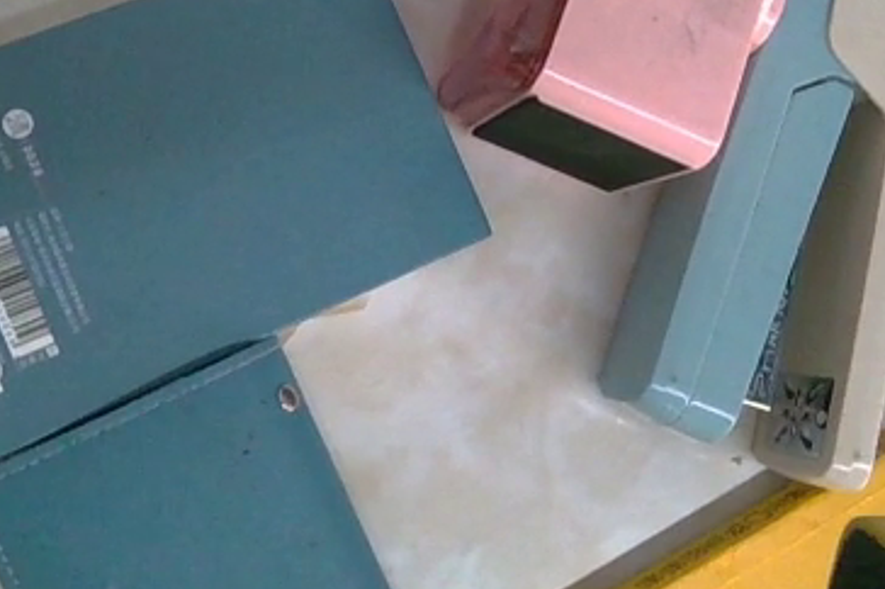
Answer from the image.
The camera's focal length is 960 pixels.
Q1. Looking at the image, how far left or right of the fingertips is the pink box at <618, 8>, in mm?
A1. Right: 54 mm.

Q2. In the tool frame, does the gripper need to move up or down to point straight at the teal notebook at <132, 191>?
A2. Down.

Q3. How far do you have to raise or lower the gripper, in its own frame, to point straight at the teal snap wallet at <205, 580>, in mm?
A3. Down: 109 mm.

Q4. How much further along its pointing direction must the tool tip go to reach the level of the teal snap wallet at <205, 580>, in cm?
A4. 9.7 cm.

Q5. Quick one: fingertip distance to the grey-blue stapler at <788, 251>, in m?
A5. 0.193 m.

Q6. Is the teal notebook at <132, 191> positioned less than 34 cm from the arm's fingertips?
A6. Yes.

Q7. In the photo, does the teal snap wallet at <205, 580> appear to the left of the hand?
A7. Yes.

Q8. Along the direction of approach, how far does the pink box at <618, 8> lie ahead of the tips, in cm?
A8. 15.6 cm.

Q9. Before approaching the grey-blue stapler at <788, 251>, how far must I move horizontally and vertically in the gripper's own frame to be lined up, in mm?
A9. Right: 106 mm and down: 49 mm.

